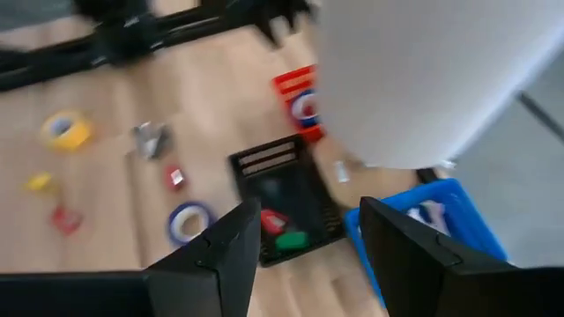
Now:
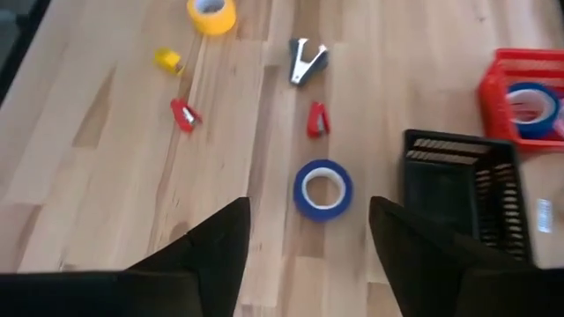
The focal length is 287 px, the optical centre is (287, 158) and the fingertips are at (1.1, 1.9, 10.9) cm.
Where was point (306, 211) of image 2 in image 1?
[182, 243]
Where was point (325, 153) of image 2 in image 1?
[188, 197]
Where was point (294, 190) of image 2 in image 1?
[168, 234]
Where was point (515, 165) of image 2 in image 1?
[305, 148]
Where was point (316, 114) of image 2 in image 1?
[170, 173]
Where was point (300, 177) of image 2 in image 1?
[169, 223]
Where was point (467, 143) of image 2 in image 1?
[275, 146]
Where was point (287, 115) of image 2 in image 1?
[153, 183]
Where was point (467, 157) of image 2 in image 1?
[285, 155]
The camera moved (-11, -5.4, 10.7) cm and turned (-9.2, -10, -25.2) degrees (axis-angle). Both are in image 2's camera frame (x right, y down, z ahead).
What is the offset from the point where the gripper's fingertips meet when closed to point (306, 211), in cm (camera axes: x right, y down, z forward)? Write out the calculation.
Match in image 1: (182, 243)
Lens distortion: small
Corrected for the turn = (182, 243) rotated by (9.2, 10, 25.2) degrees = (222, 155)
Disparity in x = 222 − 306 = -84 px
Pixels from centre = 222 − 287 = -65 px
Depth = (focal length × move right − pixels from centre × move ahead) ÷ disparity = (287 × (-11) − (-65) × 10.7) ÷ (-84) = (-3157 − (-695.5)) ÷ (-84) = -2461.5 ÷ (-84) = 29.3 cm
Right of the camera = (x − centre x) × depth ÷ focal length = (306 − 287) × 29.3 ÷ 287 = 1.9 cm
Down from the camera = (y − centre y) × depth ÷ focal length = (211 − 158) × 29.3 ÷ 287 = 5.4 cm
From the fingertips = (right, down, depth) − fingertips = (1.9, 5.4, 29.3) − (1.1, 1.9, 10.9) = (0.8, 3.5, 18.4) cm
Between the fingers? no
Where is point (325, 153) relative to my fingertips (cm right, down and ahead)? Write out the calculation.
Match in image 1: (188, 197)
Lens distortion: small
Corrected for the turn = (188, 197) rotated by (9.2, 10, 25.2) degrees = (243, 118)
Disparity in x = 243 − 325 = -82 px
Pixels from centre = 243 − 287 = -44 px
Depth = (focal length × move right − pixels from centre × move ahead) ÷ disparity = (287 × (-11) − (-44) × 10.7) ÷ (-82) = (-3157 − (-470.8)) ÷ (-82) = -2686.2 ÷ (-82) = 32.8 cm
Right of the camera = (x − centre x) × depth ÷ focal length = (325 − 287) × 32.8 ÷ 287 = 4.3 cm
Down from the camera = (y − centre y) × depth ÷ focal length = (153 − 158) × 32.8 ÷ 287 = -0.6 cm
From the fingertips = (right, down, depth) − fingertips = (4.3, -0.6, 32.8) − (1.1, 1.9, 10.9) = (3.2, -2.5, 21.9) cm
Between the fingers? no
